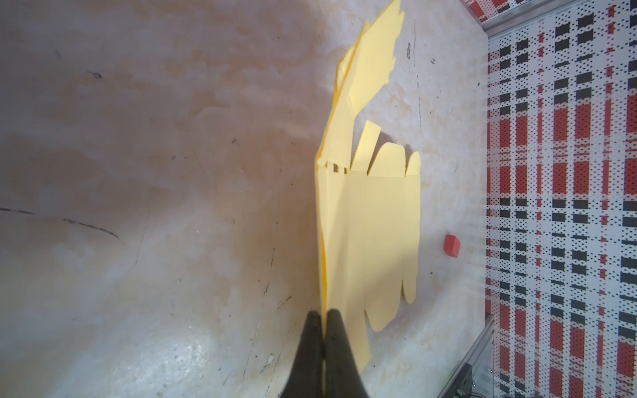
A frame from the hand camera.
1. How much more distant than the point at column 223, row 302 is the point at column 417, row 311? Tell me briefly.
19.1cm more distance.
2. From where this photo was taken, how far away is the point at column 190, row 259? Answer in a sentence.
The camera is 15.3cm from the point at column 190, row 259.
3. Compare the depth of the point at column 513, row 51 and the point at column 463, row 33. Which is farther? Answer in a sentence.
That would be the point at column 513, row 51.
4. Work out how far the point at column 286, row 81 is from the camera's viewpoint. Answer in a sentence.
The depth is 19.6cm.
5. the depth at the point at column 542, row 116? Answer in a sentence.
That's 53.9cm.
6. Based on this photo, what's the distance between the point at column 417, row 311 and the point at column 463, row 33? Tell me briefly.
Close to 50.9cm.
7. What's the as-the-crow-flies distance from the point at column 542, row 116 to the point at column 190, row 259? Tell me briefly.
Around 76.0cm.
